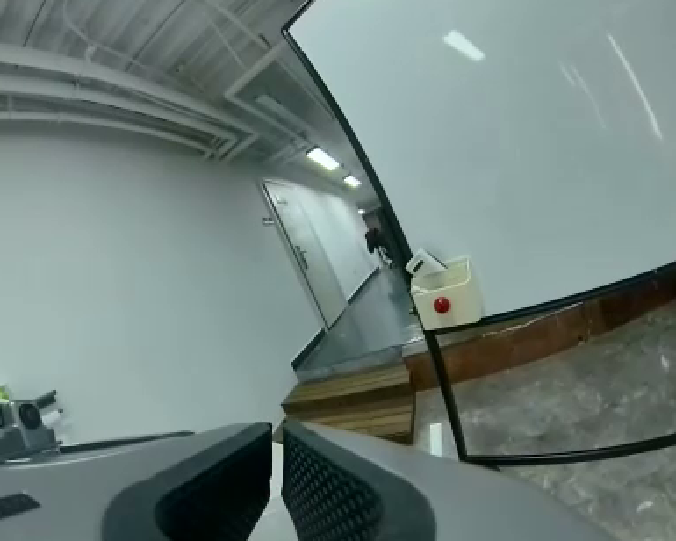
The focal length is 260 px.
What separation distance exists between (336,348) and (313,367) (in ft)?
1.275

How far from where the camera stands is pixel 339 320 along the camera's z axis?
3608 millimetres

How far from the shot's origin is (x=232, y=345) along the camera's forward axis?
5.922 ft

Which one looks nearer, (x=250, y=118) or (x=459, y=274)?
(x=459, y=274)

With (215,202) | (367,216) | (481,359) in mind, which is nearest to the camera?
(481,359)

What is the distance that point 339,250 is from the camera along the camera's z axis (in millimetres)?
4734

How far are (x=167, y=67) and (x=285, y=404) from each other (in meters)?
2.889

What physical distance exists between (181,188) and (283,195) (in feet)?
5.893

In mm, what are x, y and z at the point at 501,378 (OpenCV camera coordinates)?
(1114, 686, 1633)

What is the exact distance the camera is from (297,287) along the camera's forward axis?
3012mm

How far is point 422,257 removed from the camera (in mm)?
591

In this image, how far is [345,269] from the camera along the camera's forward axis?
15.102 ft

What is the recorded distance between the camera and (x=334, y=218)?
517.9cm

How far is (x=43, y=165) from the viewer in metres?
0.905

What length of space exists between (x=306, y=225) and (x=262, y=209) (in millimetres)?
1001

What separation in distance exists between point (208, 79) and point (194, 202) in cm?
111.9

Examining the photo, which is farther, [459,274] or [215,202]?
[215,202]

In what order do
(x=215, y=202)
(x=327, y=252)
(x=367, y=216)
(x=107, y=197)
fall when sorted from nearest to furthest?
1. (x=107, y=197)
2. (x=215, y=202)
3. (x=327, y=252)
4. (x=367, y=216)

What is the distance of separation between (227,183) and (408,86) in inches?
96.18

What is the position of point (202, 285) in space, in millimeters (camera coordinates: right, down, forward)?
(-979, 102, 1767)

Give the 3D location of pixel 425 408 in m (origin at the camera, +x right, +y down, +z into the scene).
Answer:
(0.614, 0.897, 1.659)

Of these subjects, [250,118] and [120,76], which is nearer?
[120,76]

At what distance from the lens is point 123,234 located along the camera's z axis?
51.80 inches
